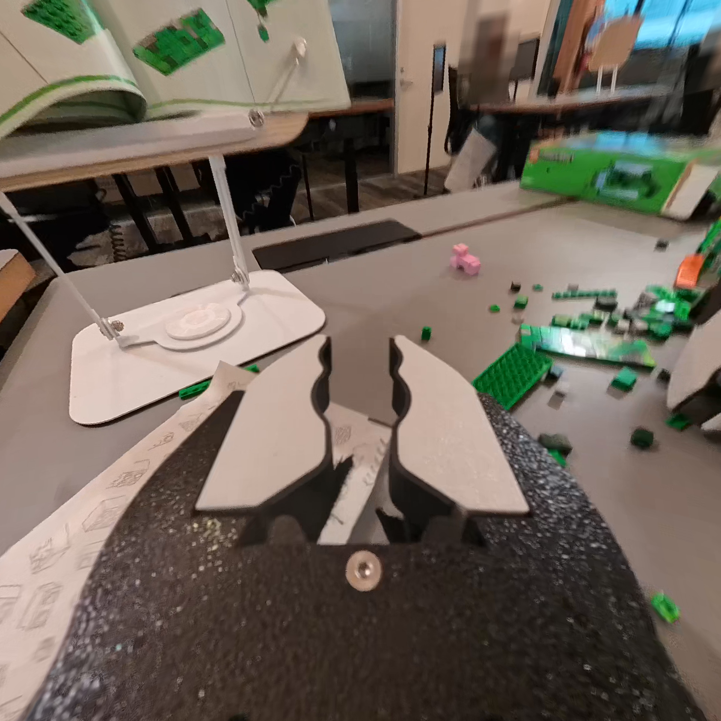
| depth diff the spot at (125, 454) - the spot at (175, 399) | -5.2cm. |
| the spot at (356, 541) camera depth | 16.2cm. |
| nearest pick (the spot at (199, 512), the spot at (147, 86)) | The spot at (199, 512). |
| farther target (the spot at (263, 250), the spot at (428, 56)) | The spot at (428, 56). |
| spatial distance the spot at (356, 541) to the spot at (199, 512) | 12.4cm. |
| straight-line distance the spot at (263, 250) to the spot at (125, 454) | 35.9cm. |
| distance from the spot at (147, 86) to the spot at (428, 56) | 459.7cm. |
